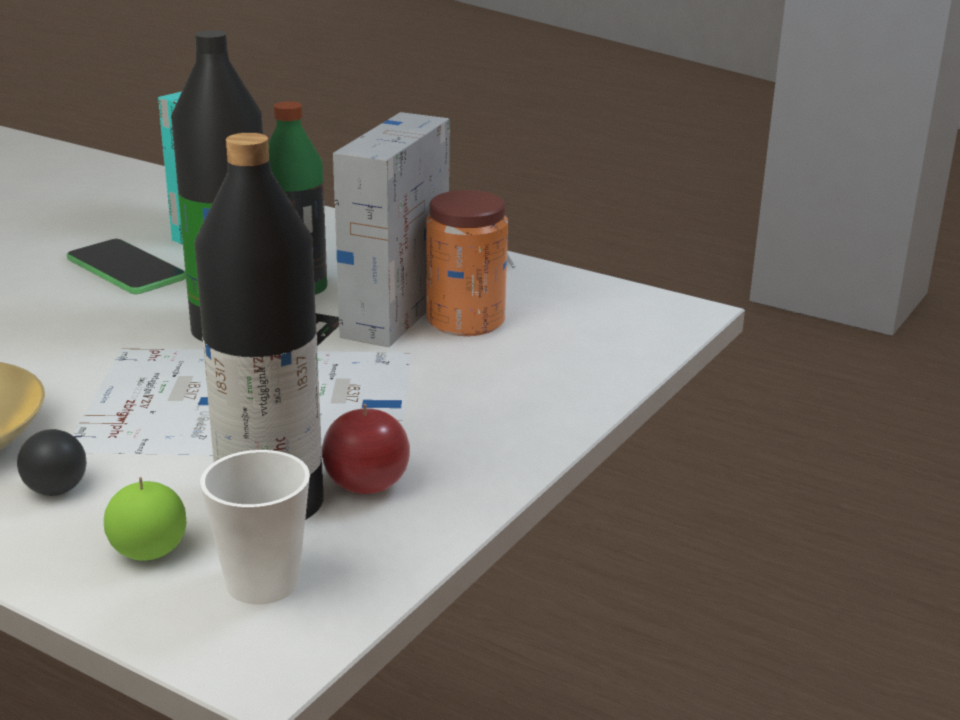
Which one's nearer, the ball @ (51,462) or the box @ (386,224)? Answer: The ball
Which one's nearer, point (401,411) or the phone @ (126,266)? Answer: Point (401,411)
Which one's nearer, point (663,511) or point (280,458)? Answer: Point (280,458)
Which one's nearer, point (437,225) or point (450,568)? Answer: Point (450,568)
